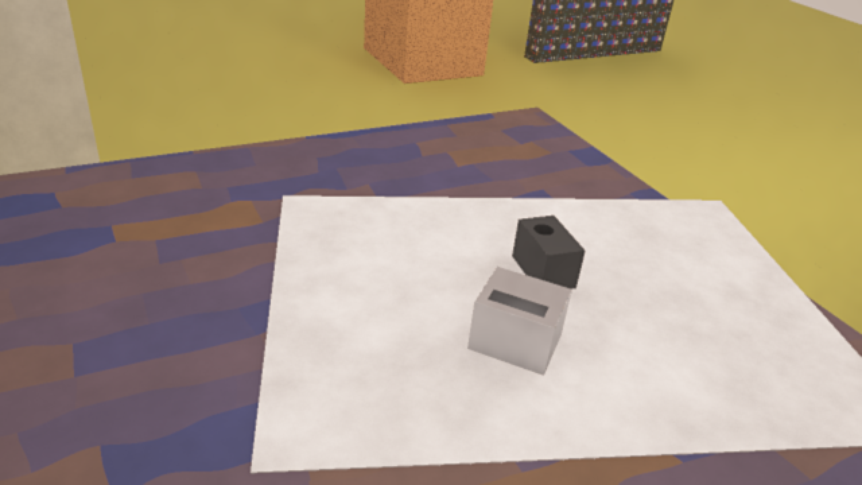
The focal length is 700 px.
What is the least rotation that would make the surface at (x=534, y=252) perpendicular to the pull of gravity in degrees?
89
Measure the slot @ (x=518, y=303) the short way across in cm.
1.6
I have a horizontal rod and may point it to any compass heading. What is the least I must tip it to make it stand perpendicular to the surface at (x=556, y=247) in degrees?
88
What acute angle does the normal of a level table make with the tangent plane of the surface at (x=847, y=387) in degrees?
90
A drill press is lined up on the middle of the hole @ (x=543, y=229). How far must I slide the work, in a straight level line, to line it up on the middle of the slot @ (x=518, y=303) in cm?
13.4
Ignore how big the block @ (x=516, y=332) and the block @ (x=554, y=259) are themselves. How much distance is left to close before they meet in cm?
4.9
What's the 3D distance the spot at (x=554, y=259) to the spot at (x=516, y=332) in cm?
11.3
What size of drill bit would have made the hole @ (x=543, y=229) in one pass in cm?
2.1
